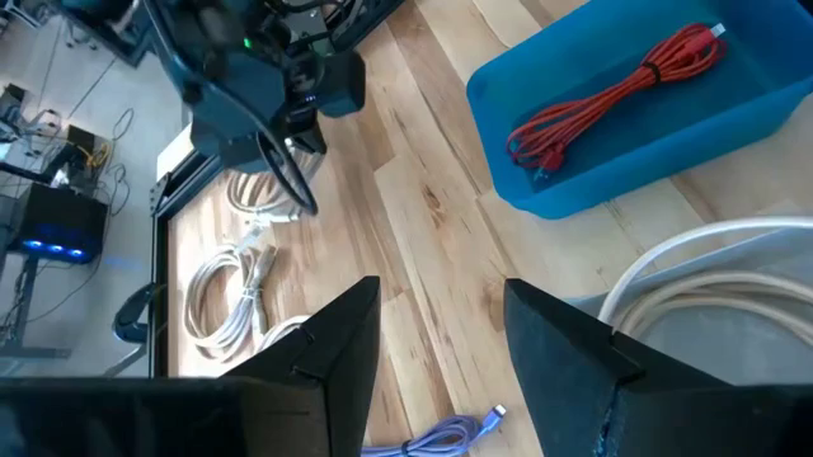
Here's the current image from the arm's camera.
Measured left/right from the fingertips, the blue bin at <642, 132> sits 163 millimetres right.
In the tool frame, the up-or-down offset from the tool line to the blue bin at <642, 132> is 21 millimetres up.
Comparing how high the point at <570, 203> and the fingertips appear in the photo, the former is higher.
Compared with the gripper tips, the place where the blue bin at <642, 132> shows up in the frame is higher.
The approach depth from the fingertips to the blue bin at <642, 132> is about 217 millimetres.
